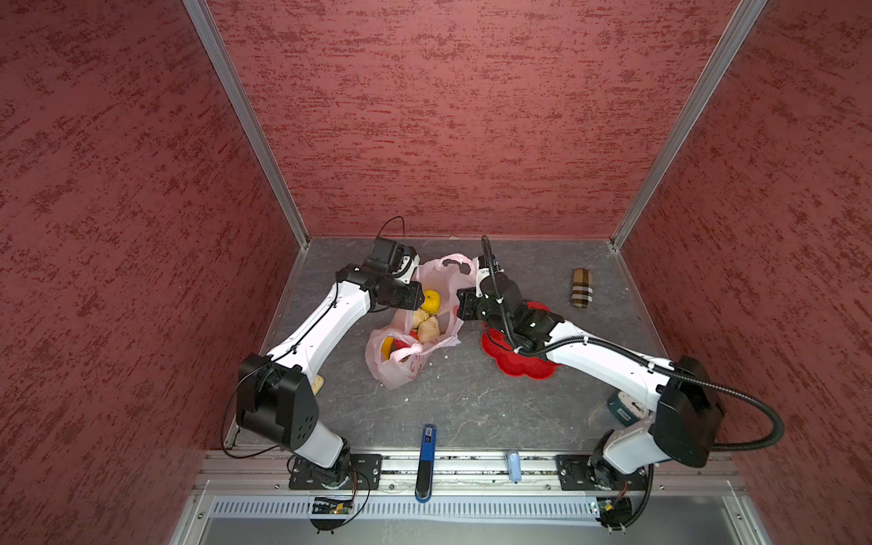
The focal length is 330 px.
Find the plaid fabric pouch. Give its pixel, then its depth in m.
(582, 289), 1.056 m
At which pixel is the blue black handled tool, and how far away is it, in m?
(430, 431), 0.781 m
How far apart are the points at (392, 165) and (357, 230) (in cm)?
33.2
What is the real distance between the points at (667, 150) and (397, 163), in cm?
80.5
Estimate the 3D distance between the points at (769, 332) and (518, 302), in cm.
55.1
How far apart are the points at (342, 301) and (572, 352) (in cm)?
38.6
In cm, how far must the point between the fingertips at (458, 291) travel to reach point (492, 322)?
17.5
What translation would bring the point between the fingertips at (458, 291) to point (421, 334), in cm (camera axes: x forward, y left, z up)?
12.3, 10.0, -12.8
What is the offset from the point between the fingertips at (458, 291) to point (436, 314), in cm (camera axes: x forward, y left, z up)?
19.4, 6.0, -8.2
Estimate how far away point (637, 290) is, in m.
1.17
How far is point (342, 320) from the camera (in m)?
0.53
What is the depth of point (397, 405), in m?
0.85
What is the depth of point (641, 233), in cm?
115.7
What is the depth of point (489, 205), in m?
1.15
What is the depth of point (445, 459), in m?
0.79
